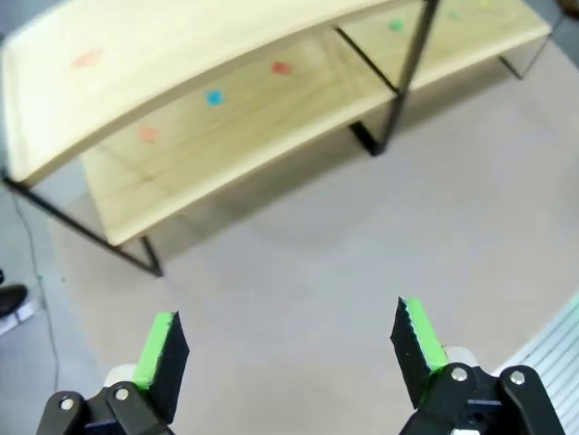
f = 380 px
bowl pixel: bowl not found
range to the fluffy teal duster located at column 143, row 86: not found
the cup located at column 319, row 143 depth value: no cup in view
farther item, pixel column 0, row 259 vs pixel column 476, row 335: pixel column 0, row 259
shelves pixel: column 161, row 58
